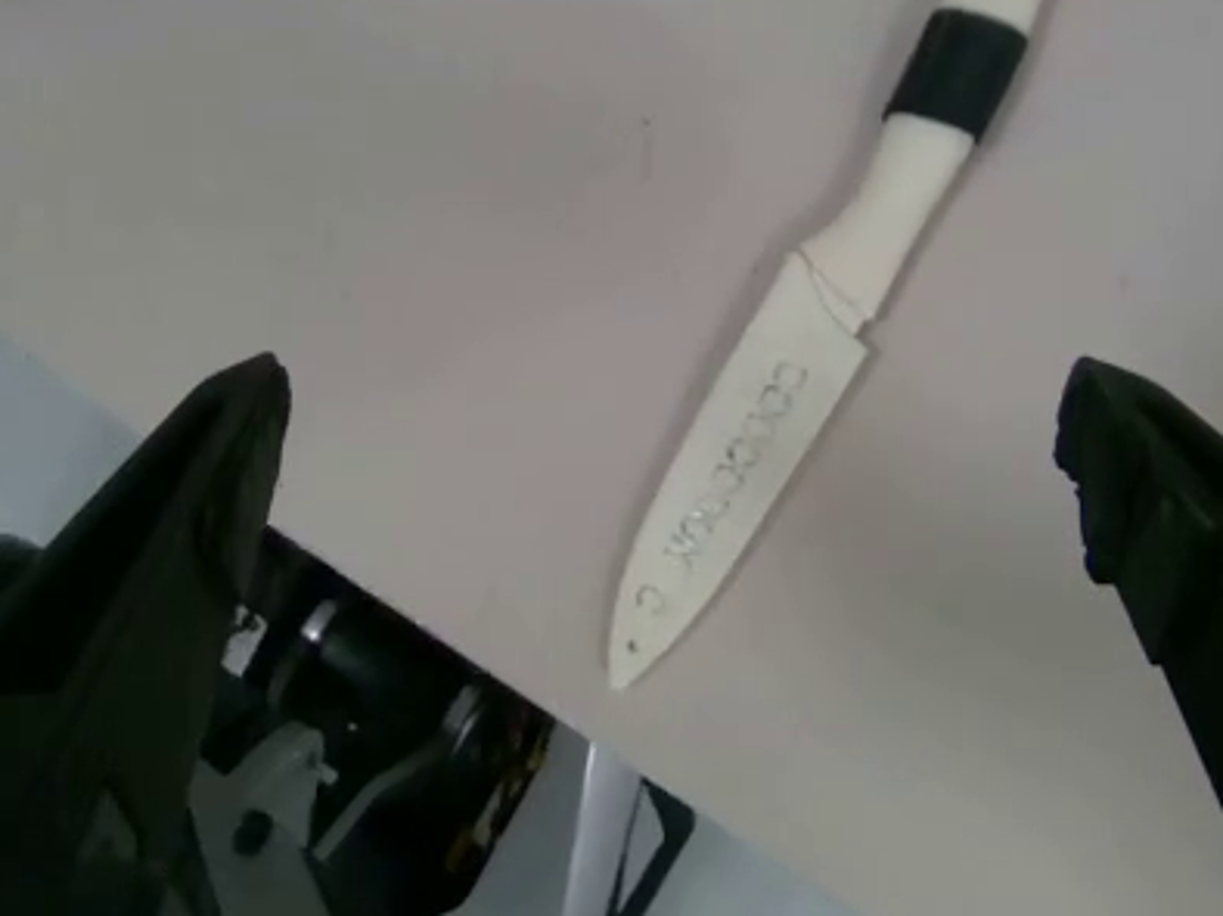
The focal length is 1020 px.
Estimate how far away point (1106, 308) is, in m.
0.214
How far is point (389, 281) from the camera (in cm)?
24.3
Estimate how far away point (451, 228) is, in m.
0.239
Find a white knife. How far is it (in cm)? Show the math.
Position in the image: (789, 367)
Opposite edges: (784, 269), (867, 318)
Size in pixels = sqrt((867 - 784)**2 + (318 - 269)**2) = 96 px
Actual size ~ 2.1 cm
Distance = focal length * actual size / size in pixels = 1020 * 2.1 / 96 = 22.3 cm
